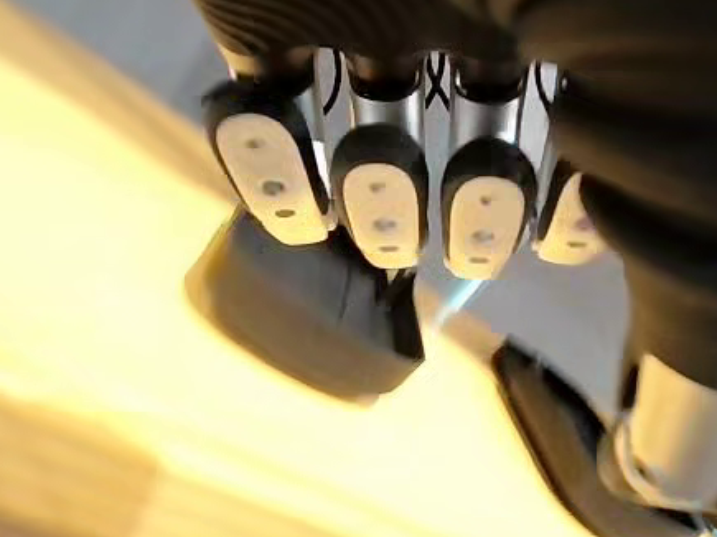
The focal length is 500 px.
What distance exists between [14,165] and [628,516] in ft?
1.373

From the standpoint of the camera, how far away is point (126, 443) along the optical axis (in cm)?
17.5

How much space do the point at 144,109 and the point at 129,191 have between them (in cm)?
21.3

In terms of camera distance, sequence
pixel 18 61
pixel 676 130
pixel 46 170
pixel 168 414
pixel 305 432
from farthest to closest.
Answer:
pixel 18 61 > pixel 46 170 > pixel 305 432 > pixel 168 414 > pixel 676 130

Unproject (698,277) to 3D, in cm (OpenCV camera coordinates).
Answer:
(4.6, 0.1, 6.2)

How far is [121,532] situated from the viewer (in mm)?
187

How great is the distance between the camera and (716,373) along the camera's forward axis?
0.240 ft

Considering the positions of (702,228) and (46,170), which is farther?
(46,170)

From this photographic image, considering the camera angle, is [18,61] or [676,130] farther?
[18,61]

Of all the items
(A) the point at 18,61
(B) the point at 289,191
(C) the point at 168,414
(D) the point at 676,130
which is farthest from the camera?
(A) the point at 18,61

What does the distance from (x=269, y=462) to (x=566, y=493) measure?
255 millimetres

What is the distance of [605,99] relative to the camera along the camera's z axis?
0.061 meters

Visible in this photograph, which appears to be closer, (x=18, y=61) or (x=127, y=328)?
(x=127, y=328)

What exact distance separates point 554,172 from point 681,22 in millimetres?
44

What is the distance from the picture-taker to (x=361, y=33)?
7.0cm

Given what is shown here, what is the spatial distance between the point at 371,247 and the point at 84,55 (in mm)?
530

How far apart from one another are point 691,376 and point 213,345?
203 mm

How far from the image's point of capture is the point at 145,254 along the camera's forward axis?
0.889 ft

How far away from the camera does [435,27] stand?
2.63 inches

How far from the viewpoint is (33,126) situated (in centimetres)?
31.6

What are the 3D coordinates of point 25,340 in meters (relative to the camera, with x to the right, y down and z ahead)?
(-0.105, 0.023, 0.174)

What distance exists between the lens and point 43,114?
1.114ft

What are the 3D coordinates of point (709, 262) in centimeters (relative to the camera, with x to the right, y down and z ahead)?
(4.7, -0.1, 6.1)
